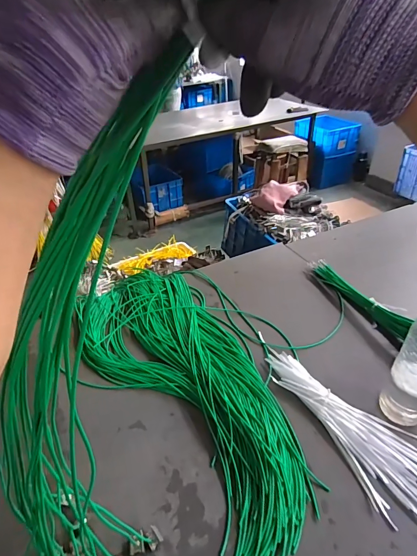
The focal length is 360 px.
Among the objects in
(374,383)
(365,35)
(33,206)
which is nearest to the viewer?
(365,35)

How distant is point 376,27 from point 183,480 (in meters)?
0.80

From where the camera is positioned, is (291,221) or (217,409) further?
(291,221)

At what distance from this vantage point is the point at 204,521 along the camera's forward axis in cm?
68.1

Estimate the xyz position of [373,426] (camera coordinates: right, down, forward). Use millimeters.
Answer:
(367, 335, 815)

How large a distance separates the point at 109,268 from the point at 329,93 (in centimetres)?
157.9

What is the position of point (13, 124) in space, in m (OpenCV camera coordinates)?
(-0.091, -0.071, 0.163)

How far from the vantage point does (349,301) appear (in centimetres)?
115.9

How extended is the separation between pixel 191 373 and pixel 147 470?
24.9 cm

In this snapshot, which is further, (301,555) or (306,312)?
(306,312)

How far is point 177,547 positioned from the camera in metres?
0.65

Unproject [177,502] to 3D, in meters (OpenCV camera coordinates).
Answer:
(-0.064, 0.451, 0.706)

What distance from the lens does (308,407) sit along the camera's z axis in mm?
858

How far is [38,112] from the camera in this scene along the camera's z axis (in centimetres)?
16.3

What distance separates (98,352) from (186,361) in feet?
0.85

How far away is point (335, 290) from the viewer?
3.955ft

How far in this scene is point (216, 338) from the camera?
1045 millimetres

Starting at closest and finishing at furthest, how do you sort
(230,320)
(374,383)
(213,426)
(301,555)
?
(301,555), (213,426), (374,383), (230,320)

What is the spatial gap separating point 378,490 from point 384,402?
19.0 cm

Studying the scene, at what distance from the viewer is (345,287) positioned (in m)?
1.17

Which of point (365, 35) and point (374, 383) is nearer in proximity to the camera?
point (365, 35)

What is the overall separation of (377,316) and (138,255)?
4.735 feet

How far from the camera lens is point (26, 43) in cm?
15.2
